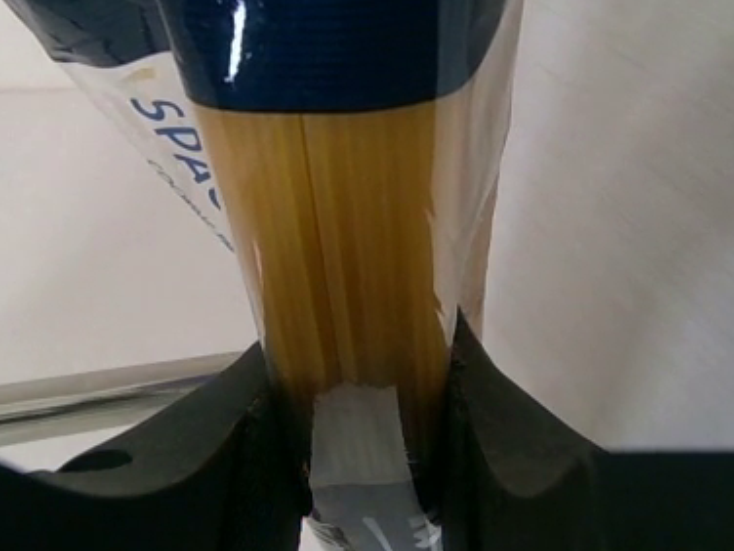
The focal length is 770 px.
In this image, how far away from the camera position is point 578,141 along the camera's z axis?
0.710 feet

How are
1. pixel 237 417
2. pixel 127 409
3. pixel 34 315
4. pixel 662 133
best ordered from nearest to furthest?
1. pixel 237 417
2. pixel 662 133
3. pixel 127 409
4. pixel 34 315

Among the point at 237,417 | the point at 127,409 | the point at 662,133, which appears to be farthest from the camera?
the point at 127,409

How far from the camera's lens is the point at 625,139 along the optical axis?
0.197 meters

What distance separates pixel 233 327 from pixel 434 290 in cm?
41.3

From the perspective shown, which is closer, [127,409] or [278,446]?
[278,446]

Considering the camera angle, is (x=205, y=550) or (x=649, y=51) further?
(x=649, y=51)

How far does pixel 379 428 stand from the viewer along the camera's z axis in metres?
0.101

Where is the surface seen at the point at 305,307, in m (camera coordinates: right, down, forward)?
(-0.007, 0.004, 0.087)

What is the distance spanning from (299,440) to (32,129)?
46.4cm

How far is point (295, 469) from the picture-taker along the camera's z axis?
0.113 meters

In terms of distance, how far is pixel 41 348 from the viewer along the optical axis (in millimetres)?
454

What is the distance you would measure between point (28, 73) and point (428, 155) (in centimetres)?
50.0

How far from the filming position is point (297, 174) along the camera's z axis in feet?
0.242

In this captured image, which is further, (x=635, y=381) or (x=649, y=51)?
(x=635, y=381)

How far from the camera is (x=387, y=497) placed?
0.110 metres

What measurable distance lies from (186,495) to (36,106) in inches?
20.07

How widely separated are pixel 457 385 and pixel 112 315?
1.329 ft

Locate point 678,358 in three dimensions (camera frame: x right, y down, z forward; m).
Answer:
(0.077, 0.021, 0.188)

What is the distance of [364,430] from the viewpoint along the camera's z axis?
10.1 cm

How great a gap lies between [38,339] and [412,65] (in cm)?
43.7

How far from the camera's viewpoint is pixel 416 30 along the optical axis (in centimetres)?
6.5

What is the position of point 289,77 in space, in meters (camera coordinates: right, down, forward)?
(-0.007, -0.017, 0.066)
